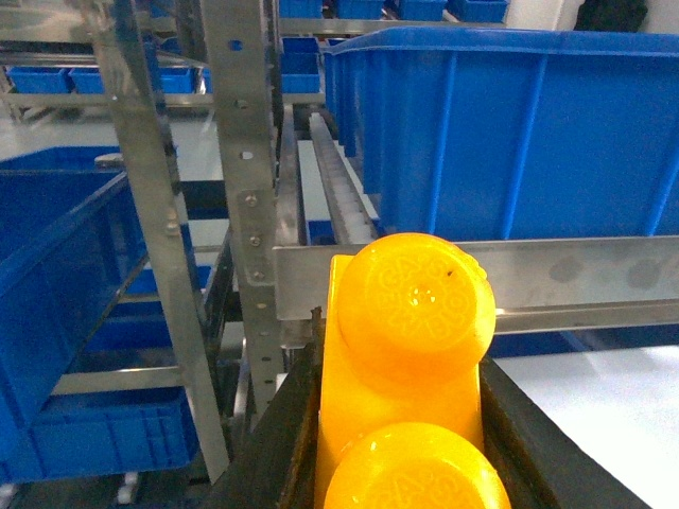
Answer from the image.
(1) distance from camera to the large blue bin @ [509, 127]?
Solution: 32.3 centimeters.
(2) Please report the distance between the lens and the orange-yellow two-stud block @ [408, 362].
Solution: 6.9 centimeters.
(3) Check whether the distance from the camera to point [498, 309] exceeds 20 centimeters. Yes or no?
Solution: Yes.
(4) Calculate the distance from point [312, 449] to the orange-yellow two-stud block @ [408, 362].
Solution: 2.5 centimeters.
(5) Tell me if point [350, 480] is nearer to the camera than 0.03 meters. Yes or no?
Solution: No.
